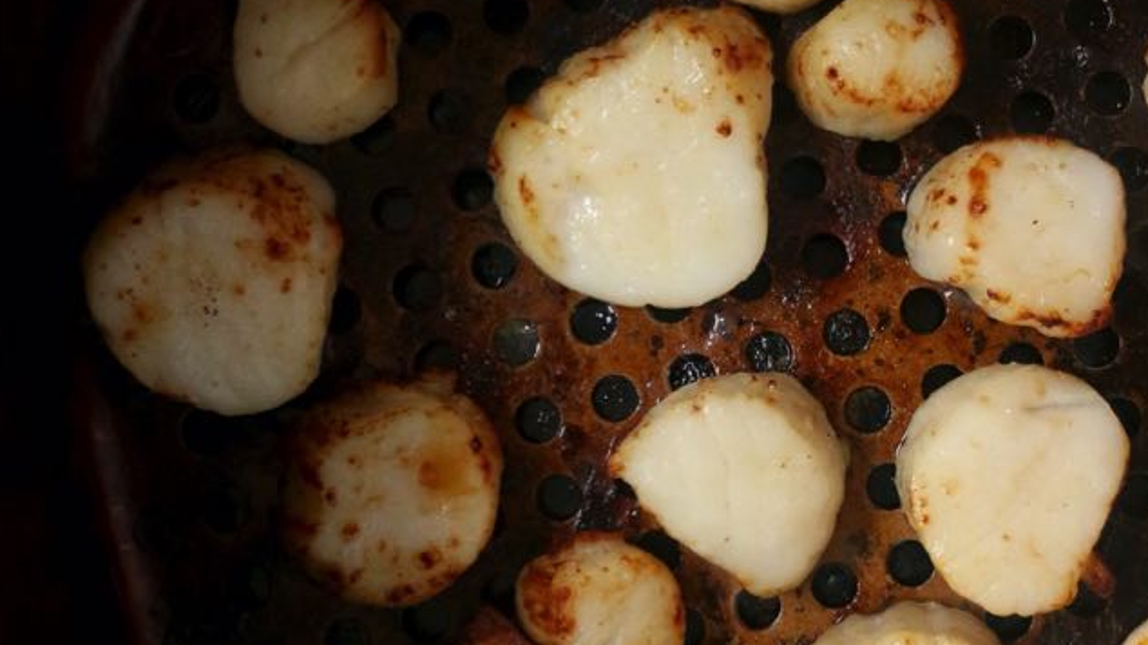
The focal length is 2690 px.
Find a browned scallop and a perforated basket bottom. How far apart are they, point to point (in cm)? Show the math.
Browned scallop: pixel (218, 279), depth ≈ 31.3 cm
Perforated basket bottom: pixel (859, 346), depth ≈ 33.2 cm
Gap across the image ≈ 7.5 cm
Depth gap = 33.2 - 31.3 = 1.9 cm
Distance = √(gap across the image² + depth gap²) = √(7.5² + 1.9²) = 7.7 cm
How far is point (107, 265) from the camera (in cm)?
31.3
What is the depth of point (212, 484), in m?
0.325
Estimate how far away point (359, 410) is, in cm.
31.9
